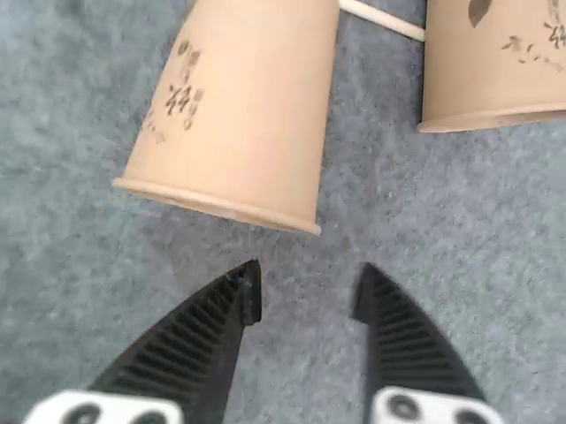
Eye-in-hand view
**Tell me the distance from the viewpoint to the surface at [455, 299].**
26.2 centimeters, roughly.

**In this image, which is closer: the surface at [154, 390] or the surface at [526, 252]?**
The surface at [154, 390], it seems.

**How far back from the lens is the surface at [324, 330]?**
The surface at [324, 330] sits about 22.2 centimeters away.

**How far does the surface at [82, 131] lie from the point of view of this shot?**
Roughly 15.6 centimeters.

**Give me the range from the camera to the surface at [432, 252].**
24.7 centimeters from the camera.

